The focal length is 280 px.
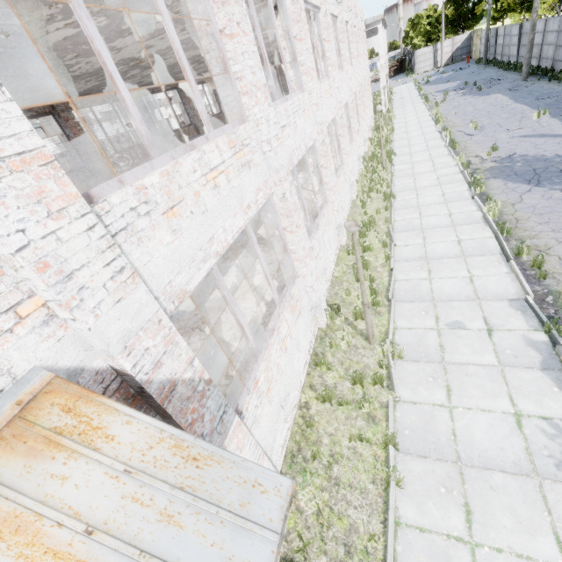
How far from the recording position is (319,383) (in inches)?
259

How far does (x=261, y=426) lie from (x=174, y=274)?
3.12 metres

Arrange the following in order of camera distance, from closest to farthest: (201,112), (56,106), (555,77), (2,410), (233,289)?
(2,410)
(201,112)
(233,289)
(56,106)
(555,77)

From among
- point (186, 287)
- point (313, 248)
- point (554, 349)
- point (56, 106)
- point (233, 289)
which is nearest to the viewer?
point (186, 287)

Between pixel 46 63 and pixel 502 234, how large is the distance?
13663mm

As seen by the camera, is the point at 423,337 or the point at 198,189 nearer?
the point at 198,189

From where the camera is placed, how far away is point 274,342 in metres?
5.39

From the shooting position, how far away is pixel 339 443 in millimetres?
5406

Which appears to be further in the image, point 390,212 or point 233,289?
point 390,212

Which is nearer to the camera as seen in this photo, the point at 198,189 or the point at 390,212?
the point at 198,189

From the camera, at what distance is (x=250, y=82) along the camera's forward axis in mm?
4754

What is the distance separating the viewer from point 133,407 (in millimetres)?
2607

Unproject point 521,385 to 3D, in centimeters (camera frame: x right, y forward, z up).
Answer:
(452, 529, -196)

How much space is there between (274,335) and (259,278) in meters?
3.45

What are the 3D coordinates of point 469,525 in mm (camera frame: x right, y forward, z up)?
(2702, 4031, -3508)

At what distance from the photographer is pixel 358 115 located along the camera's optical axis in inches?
781

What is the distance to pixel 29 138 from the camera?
1817mm

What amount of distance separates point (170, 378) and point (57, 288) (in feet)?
4.34

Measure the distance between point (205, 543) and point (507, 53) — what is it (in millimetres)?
49885

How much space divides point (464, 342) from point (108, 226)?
7060mm

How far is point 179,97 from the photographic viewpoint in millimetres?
18297

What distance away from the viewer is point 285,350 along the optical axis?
586 centimetres

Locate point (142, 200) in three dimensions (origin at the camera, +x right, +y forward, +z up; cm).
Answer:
(-139, 282, 81)
